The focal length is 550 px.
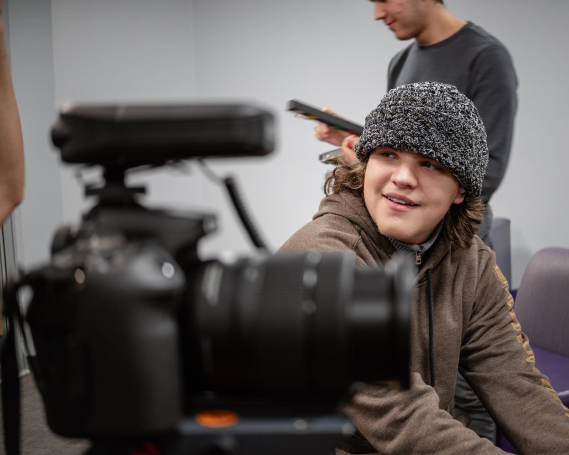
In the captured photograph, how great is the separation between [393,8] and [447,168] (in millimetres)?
742

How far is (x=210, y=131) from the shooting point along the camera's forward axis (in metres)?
0.46

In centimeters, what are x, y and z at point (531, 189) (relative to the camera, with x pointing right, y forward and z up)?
(112, 250, 17)

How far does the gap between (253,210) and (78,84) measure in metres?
1.20

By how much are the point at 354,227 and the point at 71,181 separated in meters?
2.26

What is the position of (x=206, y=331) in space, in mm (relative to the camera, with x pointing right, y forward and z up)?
(-65, 464, -87)

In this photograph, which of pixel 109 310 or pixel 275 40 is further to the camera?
pixel 275 40

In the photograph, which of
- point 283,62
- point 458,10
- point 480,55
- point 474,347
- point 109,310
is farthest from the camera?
point 283,62

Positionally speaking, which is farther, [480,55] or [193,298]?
[480,55]

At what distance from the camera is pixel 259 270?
481mm

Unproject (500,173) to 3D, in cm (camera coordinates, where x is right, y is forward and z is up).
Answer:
(54, 137, 13)

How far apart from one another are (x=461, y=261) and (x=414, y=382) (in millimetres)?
286

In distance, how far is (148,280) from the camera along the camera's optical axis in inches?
16.2

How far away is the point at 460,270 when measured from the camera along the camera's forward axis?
103 cm

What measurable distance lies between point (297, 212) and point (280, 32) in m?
1.01

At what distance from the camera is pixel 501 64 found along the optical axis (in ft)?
4.48

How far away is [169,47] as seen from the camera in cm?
331

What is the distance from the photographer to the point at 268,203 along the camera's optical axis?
332 centimetres

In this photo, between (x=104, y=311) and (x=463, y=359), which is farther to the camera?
(x=463, y=359)

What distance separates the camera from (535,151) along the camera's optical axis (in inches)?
96.8

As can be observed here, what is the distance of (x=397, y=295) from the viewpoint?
0.46 m

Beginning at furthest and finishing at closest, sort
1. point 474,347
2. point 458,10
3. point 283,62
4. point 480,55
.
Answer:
point 283,62
point 458,10
point 480,55
point 474,347

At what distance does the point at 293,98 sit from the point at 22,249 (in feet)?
5.30
